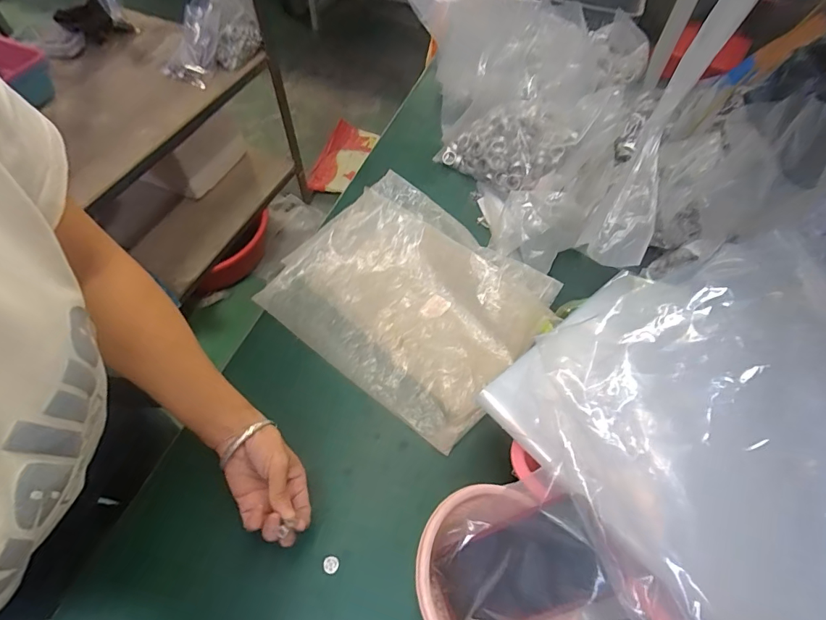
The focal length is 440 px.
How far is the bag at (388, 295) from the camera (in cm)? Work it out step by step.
Edge pixels: (284, 259), (483, 416)
Actual span ≈ 35.6 cm
Span in the image = √((483 − 284)² + (416 − 259)²) = 253 px
Depth = focal length × actual span / span in the image = 440 × 35.6 / 253 = 61.9 cm
